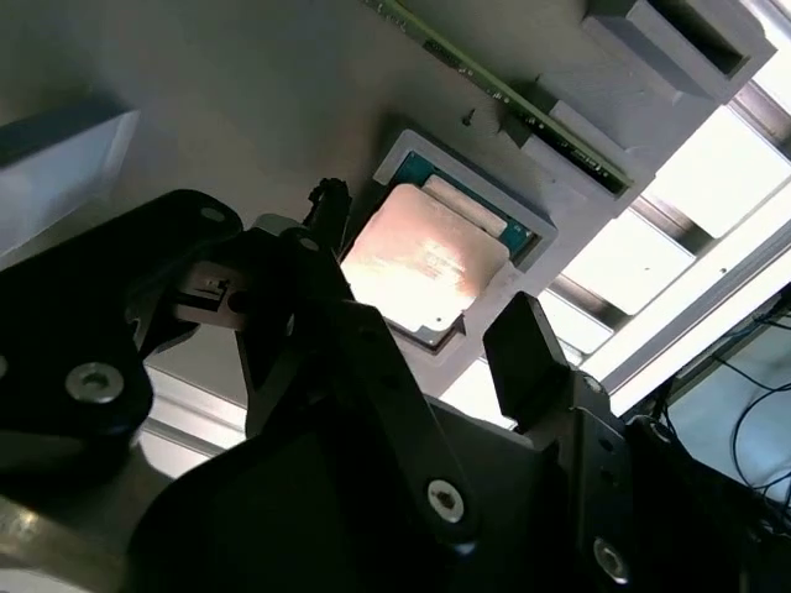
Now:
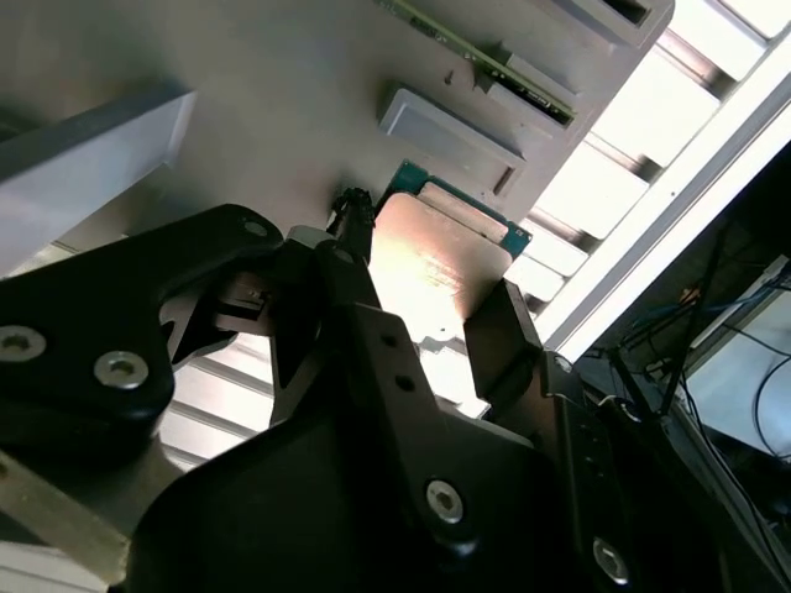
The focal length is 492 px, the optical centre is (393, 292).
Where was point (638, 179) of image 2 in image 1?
[683, 250]
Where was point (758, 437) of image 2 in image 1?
[734, 468]
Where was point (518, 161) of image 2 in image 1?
[545, 226]
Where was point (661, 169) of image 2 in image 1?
[713, 241]
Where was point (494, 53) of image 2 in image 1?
[531, 94]
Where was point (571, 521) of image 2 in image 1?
on the gripper
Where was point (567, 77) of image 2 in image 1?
[616, 128]
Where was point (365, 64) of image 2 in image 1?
[361, 93]
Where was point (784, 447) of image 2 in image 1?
[758, 479]
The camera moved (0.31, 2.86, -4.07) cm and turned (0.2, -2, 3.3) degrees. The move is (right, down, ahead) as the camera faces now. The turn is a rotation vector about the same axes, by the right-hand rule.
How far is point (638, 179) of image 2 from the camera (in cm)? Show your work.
Same point in image 1: (683, 250)
Lens distortion: small
Corrected for the turn = (683, 250) rotated by (-0.2, 2, -3.3) degrees = (704, 233)
Disparity in x = 704 - 638 = 66 px
Pixels from centre = 704 - 393 = 311 px
Depth = (focal length * move right - pixels from centre * move ahead) / disparity = (492 * 0.31 - 311 * (-4.07)) / 66 = (152.52 - (-1265.77)) / 66 = 1418.29 / 66 = 21.5 cm
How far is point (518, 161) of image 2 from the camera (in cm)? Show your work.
Same point in image 1: (545, 226)
Lens distortion: small
Corrected for the turn = (545, 226) rotated by (-0.2, 2, -3.3) degrees = (560, 218)
Disparity in y = 218 - 161 = 57 px
Pixels from centre = 218 - 292 = -74 px
Depth = (focal length * move down - pixels from centre * move ahead) / disparity = (492 * 2.86 - (-74) * (-4.07)) / 57 = (1407.12 - 301.18) / 57 = 1105.94 / 57 = 19.4 cm
